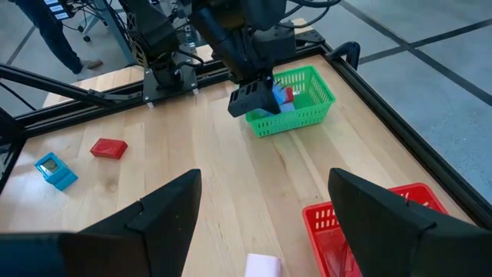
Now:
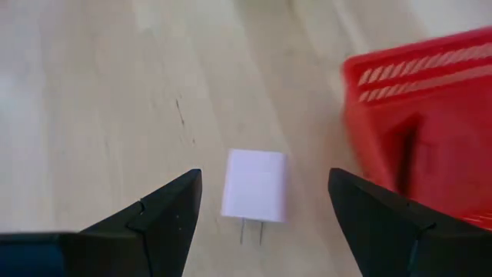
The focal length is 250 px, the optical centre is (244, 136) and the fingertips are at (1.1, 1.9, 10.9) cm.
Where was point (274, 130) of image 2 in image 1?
[273, 243]
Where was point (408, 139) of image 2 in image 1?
[341, 254]
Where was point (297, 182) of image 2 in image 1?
out of view
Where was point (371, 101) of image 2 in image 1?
[318, 228]
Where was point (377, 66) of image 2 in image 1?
[321, 210]
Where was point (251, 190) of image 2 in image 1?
out of view
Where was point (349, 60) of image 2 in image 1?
[305, 207]
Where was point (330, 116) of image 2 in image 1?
[304, 236]
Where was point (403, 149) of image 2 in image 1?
[341, 258]
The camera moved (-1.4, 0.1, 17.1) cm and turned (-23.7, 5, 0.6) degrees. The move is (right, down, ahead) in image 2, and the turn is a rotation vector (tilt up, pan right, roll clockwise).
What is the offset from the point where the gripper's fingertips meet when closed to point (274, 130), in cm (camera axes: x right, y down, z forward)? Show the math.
Same point in image 1: (273, 243)
Lens distortion: small
With the camera's turn undone = (273, 243) rotated by (23.7, -5, -0.6) degrees = (250, 133)
Parallax in x = 250 - 274 = -24 px
Pixels from centre = 250 - 244 = 6 px
Depth = (focal length * move right - pixels from centre * move ahead) / parallax = (250 * (-1.4) - 6 * 17.1) / (-24) = (-350 - 102.6) / (-24) = -452.6 / (-24) = 18.9 cm
Right of the camera = (x - centre x) * depth / focal length = (274 - 244) * 18.9 / 250 = 2.3 cm
Down from the camera = (y - centre y) * depth / focal length = (130 - 136) * 18.9 / 250 = -0.5 cm
From the fingertips = (right, down, depth) - fingertips = (2.3, -0.5, 18.9) - (1.1, 1.9, 10.9) = (1.2, -2.4, 8.0) cm
Between the fingers? no
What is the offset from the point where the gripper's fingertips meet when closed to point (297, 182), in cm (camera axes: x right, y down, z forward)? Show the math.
Same point in image 1: out of view, so can't triangulate
Depth ≈ 18.1 cm
Right of the camera = (x - centre x) * depth / focal length = (297 - 244) * 18.1 / 250 = 3.8 cm
Down from the camera = (y - centre y) * depth / focal length = (182 - 136) * 18.1 / 250 = 3.3 cm
From the fingertips = (right, down, depth) - fingertips = (3.8, 3.3, 18.1) - (1.1, 1.9, 10.9) = (2.7, 1.4, 7.2) cm
Between the fingers? no
